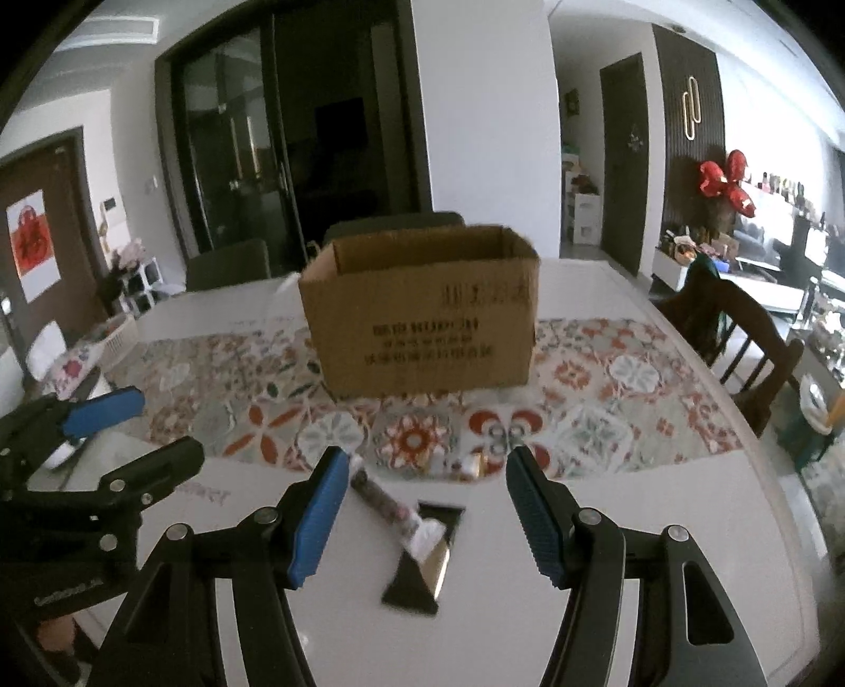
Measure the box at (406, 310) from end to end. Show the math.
Physical span ≈ 22.7 cm
Opposite edges: (307, 322), (538, 295)
Apparent span = √((538 - 307)² + (322 - 295)²) = 233 px
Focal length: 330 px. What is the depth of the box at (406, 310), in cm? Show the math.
Distance = focal length · physical span / apparent span = 330 · 22.7 / 233 = 32.2 cm
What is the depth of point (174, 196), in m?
1.308
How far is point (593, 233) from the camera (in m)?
3.064
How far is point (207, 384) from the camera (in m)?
0.428
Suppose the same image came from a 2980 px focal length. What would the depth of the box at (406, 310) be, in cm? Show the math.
Distance = focal length · physical span / apparent span = 2980 · 22.7 / 233 = 290.3 cm
